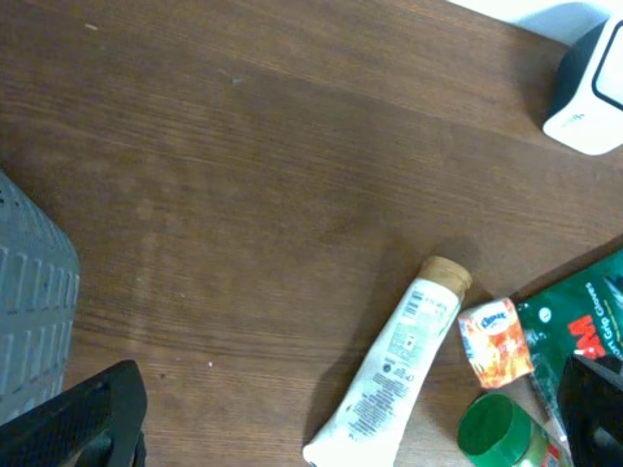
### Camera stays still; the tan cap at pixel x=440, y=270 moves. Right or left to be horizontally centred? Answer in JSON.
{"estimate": "left"}

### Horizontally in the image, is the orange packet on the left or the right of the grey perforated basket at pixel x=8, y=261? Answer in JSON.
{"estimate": "right"}

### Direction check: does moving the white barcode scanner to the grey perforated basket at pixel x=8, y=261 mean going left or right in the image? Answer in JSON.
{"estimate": "left"}

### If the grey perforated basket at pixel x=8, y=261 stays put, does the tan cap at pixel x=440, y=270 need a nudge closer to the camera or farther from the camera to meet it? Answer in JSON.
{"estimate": "closer"}

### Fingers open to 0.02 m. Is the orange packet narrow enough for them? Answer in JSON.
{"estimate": false}

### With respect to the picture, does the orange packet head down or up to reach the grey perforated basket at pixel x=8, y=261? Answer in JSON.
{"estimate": "up"}

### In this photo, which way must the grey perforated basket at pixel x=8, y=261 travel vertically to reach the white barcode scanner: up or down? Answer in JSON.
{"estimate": "up"}

